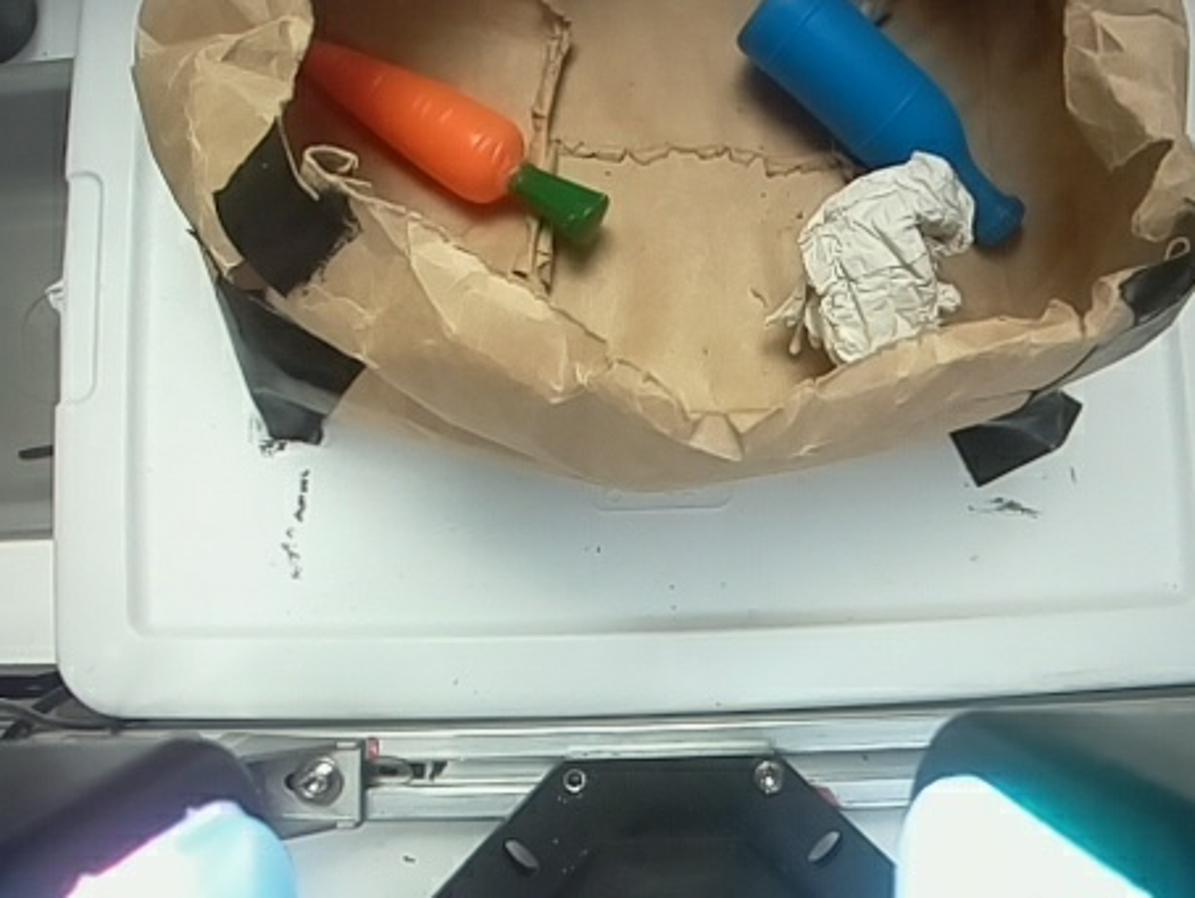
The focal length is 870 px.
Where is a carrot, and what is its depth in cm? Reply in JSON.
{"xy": [432, 122], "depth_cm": 27.1}
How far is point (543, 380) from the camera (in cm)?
17.0
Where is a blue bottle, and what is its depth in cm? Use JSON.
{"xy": [875, 93], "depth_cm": 26.4}
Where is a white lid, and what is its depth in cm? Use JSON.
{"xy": [625, 572], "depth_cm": 28.9}
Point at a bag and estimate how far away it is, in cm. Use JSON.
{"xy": [548, 383], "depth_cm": 16.9}
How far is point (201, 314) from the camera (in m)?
0.30
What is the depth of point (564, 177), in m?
0.30
